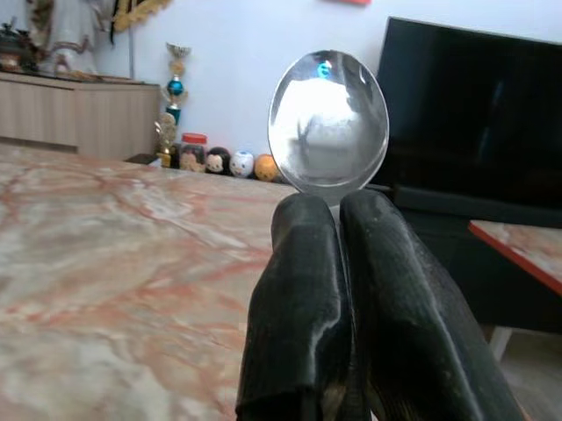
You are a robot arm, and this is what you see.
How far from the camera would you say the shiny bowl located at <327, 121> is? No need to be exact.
around 0.12 metres
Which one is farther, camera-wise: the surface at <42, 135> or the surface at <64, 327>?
the surface at <42, 135>
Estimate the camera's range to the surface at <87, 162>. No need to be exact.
around 0.83 metres
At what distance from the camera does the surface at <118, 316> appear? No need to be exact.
around 0.33 metres
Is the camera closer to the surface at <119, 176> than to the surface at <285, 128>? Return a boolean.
false
